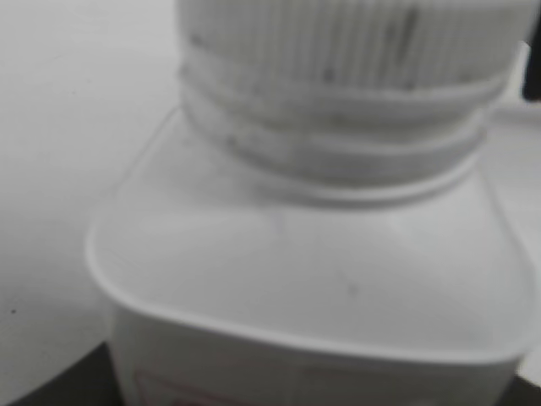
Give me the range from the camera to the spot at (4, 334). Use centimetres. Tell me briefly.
The spot at (4, 334) sits about 18.2 cm away.
